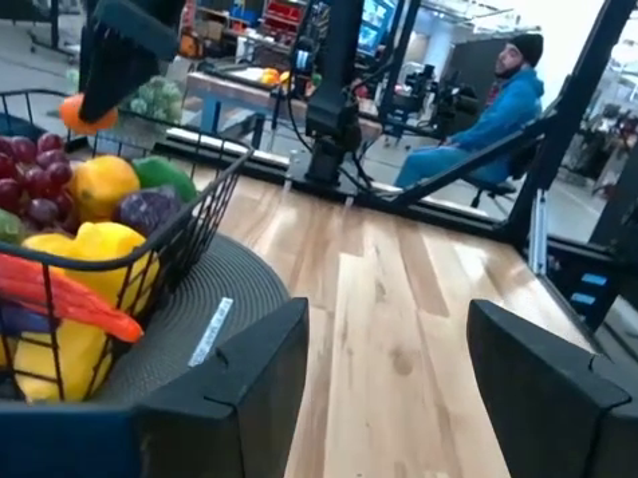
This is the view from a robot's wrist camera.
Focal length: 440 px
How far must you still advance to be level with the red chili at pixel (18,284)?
I'd say 9.0 centimeters.
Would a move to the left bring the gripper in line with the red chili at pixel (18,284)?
Yep
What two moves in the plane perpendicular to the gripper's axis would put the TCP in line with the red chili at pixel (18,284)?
It's 17.3 centimeters left and 3.3 centimeters down.
